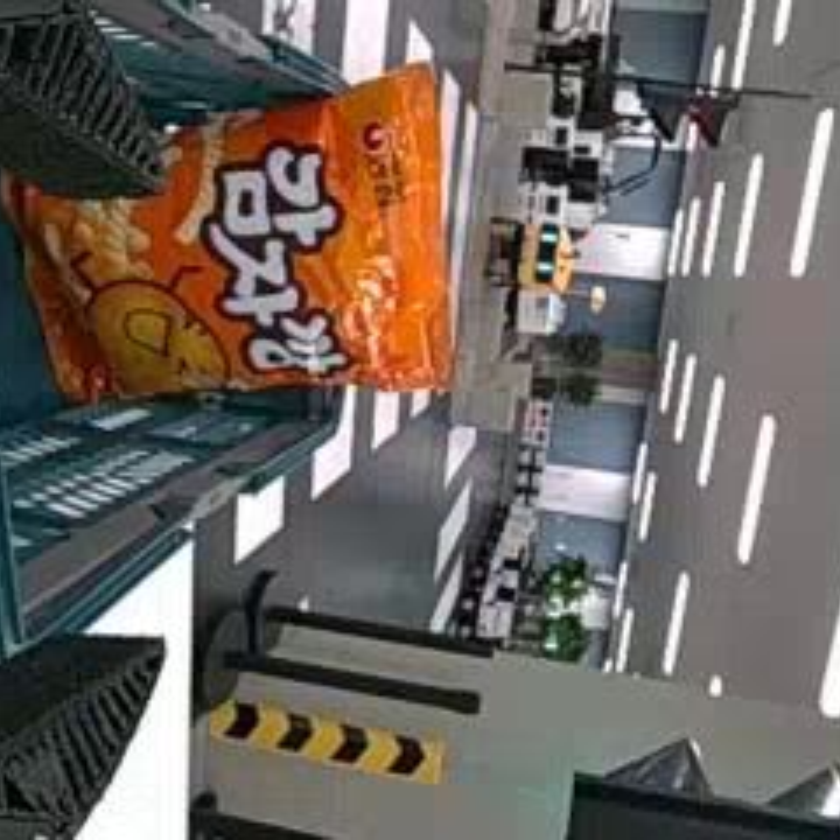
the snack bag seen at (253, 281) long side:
214 mm
